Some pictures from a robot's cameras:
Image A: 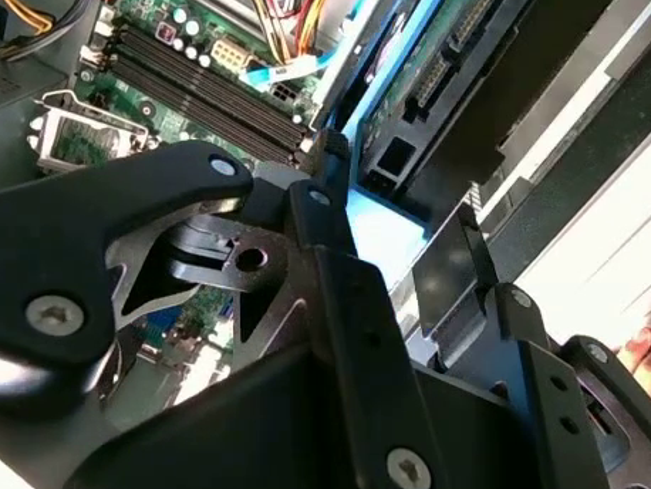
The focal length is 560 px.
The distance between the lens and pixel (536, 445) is 3.1 in.
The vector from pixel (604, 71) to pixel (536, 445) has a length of 5.7 in.
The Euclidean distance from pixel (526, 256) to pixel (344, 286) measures 5.7 in.
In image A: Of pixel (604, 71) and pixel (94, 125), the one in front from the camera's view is pixel (604, 71).
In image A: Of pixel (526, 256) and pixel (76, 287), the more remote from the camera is pixel (526, 256).
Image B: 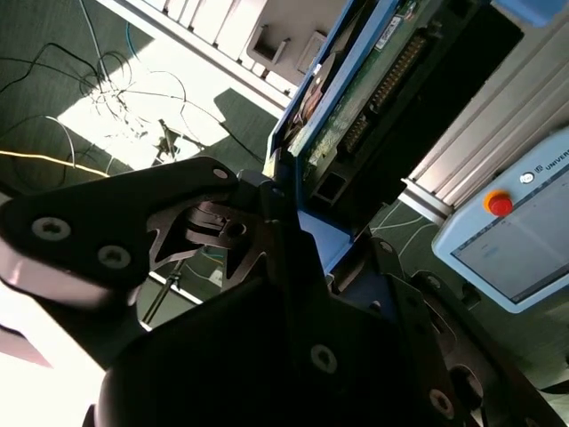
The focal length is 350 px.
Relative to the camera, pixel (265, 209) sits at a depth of 4.3 in.
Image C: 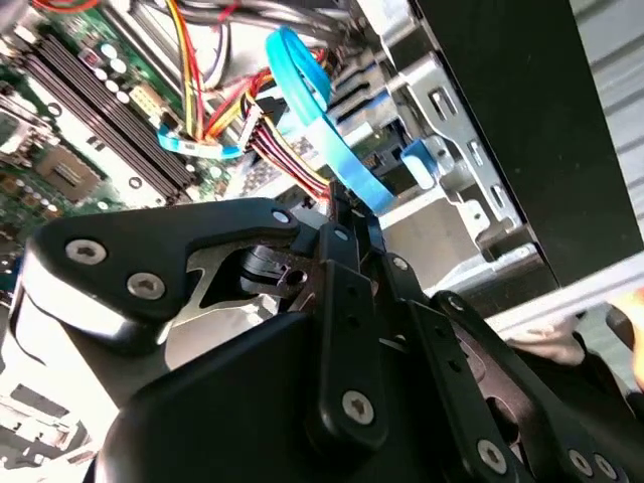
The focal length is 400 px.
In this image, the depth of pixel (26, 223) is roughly 13.9 in.
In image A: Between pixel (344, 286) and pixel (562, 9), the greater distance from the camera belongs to pixel (562, 9).
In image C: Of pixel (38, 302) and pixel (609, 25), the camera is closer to pixel (38, 302).
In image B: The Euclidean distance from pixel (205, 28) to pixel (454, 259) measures 20.5 in.
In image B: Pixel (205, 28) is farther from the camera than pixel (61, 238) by 16.5 in.
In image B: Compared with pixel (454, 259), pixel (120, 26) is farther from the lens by 28.5 in.
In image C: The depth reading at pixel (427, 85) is 5.1 in.
